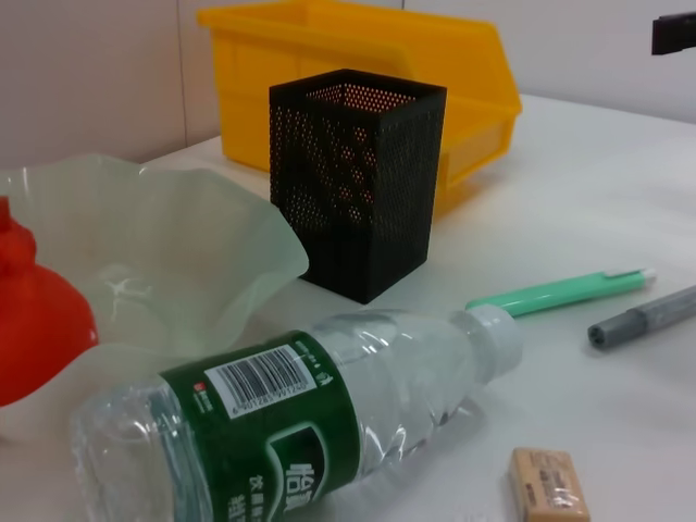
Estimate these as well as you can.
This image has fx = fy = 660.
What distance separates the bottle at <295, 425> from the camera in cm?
20.8
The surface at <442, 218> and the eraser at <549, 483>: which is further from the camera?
surface at <442, 218>
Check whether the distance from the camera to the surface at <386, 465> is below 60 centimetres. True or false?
True.
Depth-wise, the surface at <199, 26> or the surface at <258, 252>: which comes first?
surface at <258, 252>
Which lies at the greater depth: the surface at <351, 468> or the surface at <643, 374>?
surface at <643, 374>
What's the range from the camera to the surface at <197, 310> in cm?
35.3
